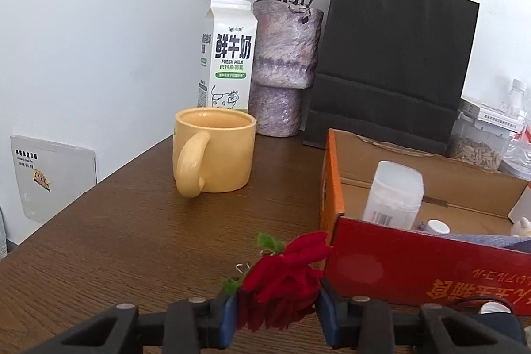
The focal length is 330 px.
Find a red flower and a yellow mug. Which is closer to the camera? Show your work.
Red flower: pixel (277, 292), depth ≈ 12.7 cm
Yellow mug: pixel (214, 140), depth ≈ 33.4 cm
Compare the depths: 12.7 < 33.4
Answer: red flower
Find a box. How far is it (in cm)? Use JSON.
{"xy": [231, 23], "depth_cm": 45.2}
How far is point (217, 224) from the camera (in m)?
0.316
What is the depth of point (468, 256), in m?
0.214
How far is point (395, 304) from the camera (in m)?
0.247
